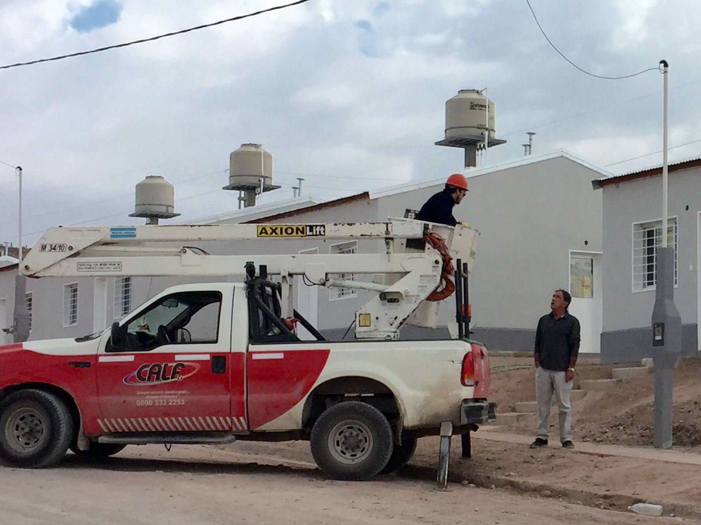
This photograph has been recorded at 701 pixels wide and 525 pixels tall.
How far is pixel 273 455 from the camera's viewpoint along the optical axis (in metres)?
14.0

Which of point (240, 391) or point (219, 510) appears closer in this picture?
point (219, 510)

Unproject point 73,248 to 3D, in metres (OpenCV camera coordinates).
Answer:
(-3.17, -0.16, 12.05)

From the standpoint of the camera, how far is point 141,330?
1123 cm

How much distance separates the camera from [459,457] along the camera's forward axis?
1227 cm

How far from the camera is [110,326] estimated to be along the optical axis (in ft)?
36.5

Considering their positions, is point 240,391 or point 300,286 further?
point 300,286

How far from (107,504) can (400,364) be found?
10.8 feet

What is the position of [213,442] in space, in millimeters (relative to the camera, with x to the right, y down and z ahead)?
(-1408, 1850, 10812)

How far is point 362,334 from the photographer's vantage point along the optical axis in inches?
448

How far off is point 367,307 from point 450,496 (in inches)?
100

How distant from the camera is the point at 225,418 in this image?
10.8 meters

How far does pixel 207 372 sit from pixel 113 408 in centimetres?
110

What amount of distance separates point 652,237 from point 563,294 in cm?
787

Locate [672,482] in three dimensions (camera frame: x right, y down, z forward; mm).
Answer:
(3015, 2060, 9844)

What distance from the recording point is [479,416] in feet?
34.5

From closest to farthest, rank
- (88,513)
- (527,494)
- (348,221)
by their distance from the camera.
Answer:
(88,513), (527,494), (348,221)

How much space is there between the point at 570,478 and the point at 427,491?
1.52 meters

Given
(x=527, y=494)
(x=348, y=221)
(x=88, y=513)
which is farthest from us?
(x=348, y=221)

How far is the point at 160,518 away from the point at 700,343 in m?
12.4

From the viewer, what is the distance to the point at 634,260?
1991cm

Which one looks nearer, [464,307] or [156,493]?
[156,493]

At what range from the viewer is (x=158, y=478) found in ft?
34.4
